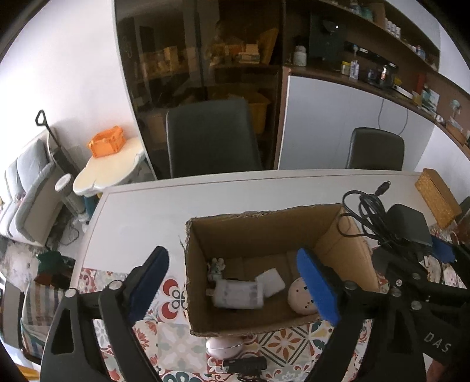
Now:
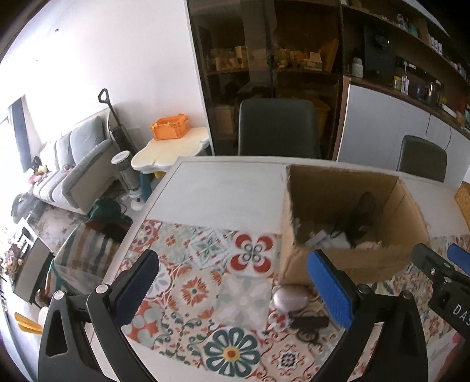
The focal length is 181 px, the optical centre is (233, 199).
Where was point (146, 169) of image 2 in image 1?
[87, 193]
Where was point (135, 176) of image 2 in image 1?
[80, 199]
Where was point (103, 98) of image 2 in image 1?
[40, 121]
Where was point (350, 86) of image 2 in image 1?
[290, 77]
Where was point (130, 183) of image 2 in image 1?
[77, 207]
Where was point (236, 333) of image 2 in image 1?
[182, 376]
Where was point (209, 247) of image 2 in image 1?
hidden
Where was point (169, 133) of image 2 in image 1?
[106, 149]
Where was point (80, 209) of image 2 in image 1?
[37, 241]
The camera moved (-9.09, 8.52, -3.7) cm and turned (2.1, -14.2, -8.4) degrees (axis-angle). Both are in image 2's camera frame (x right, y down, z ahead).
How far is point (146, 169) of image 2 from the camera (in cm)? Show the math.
Match in image 1: (87, 193)
Lens distortion: too large to triangulate
Estimated depth ≈ 118.2 cm
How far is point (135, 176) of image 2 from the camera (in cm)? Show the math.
Match in image 1: (80, 199)
Lens distortion: too large to triangulate
Estimated depth ≈ 138.7 cm
